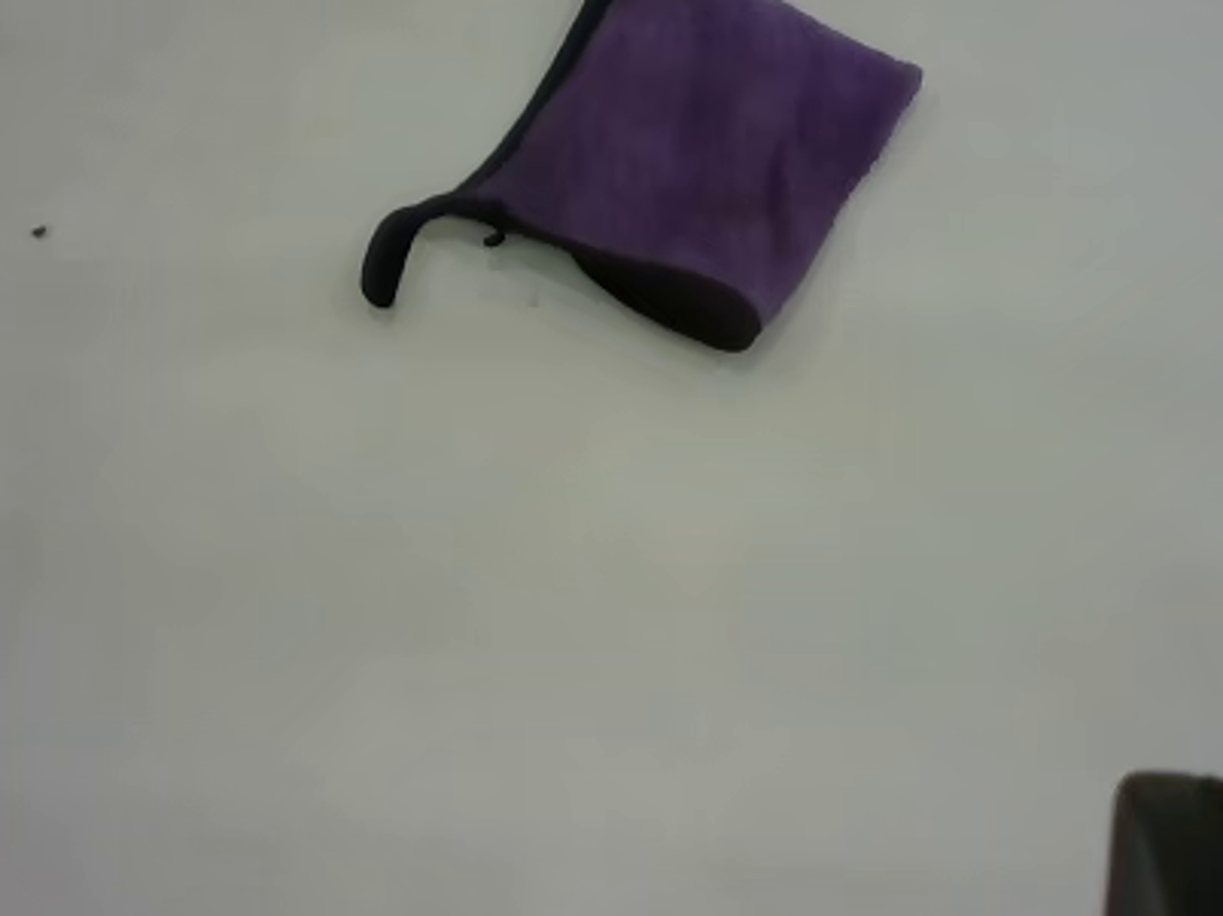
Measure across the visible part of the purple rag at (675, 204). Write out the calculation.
Physical size: about 10.5 cm
Opposite edges: (523, 110), (800, 282)
Apparent size = sqrt((800 - 523)^2 + (282 - 110)^2) = 326 px
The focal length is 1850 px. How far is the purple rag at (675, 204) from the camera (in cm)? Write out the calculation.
Depth = focal length * physical size / apparent size = 1850 * 10.5 / 326 = 59.6 cm
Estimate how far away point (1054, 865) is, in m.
0.474
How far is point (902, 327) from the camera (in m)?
0.551
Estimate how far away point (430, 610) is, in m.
0.503
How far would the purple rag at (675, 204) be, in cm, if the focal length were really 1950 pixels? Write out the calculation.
Depth = focal length * physical size / apparent size = 1950 * 10.5 / 326 = 62.8 cm
